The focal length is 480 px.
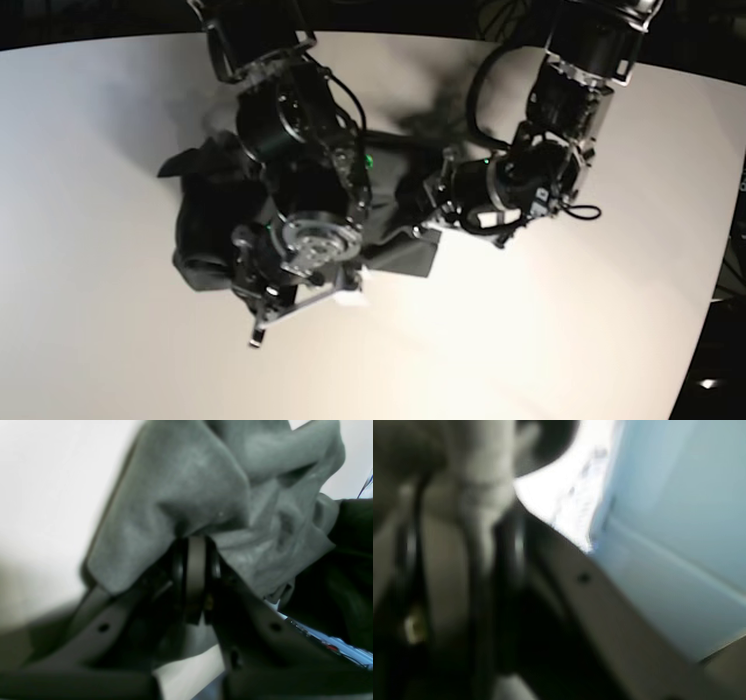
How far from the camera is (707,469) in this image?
90.1 cm

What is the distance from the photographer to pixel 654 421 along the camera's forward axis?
86.3cm

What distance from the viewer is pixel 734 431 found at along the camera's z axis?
0.81m

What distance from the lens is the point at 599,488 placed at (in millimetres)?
978

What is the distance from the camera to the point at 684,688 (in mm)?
65

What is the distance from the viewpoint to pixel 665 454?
0.92m

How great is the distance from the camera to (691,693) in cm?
6.4

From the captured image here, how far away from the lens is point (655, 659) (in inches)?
2.71

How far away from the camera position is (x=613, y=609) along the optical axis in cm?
7.8
